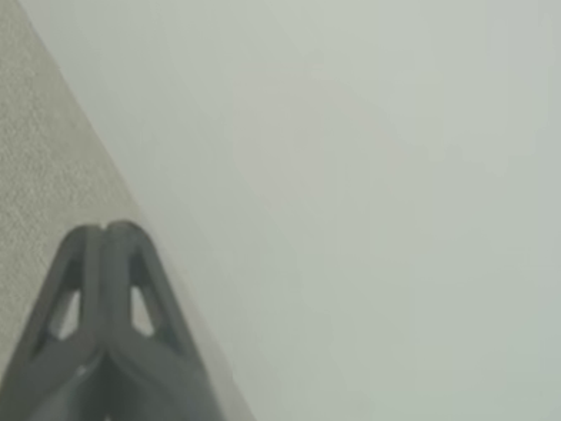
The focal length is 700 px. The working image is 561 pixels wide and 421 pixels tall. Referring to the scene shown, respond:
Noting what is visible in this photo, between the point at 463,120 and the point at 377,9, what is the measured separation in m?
0.138

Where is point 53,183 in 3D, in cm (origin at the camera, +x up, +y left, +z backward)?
(1.3, 10.4, -31.4)

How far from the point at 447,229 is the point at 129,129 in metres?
0.334

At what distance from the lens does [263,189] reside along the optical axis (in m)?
0.712

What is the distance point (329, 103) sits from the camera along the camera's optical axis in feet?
2.166

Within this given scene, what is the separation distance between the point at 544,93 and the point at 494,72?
5.0cm

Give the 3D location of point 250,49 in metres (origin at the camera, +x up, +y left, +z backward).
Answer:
(0.143, 0.026, -0.625)

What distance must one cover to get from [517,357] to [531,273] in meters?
0.128

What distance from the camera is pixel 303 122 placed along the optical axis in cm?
67.0

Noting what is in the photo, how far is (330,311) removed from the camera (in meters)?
0.813

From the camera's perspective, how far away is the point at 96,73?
628mm

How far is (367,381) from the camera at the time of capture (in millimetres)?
885

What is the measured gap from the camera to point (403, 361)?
0.864m

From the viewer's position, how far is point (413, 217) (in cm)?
73.9

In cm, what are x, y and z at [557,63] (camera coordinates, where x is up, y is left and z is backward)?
(12.6, -23.3, -64.8)

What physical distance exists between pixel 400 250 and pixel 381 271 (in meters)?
0.034

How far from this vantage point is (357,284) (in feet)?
2.594
